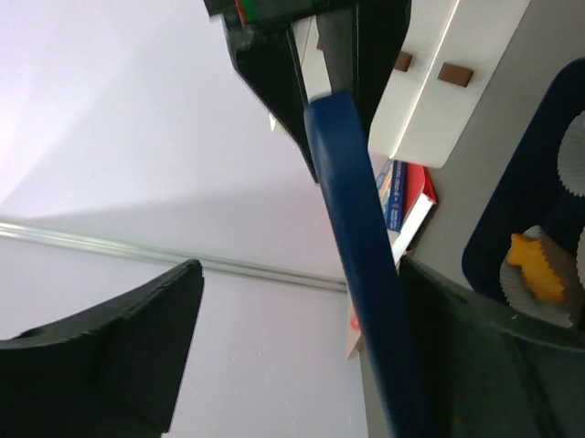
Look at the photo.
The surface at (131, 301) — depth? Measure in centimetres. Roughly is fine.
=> 10 centimetres
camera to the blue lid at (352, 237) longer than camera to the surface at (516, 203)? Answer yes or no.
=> No
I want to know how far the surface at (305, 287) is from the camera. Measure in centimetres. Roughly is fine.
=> 93 centimetres
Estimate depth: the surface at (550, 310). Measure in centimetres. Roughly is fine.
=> 27 centimetres
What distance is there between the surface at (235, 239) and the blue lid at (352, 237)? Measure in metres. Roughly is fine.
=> 0.81 metres
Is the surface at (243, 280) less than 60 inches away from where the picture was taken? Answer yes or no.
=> Yes
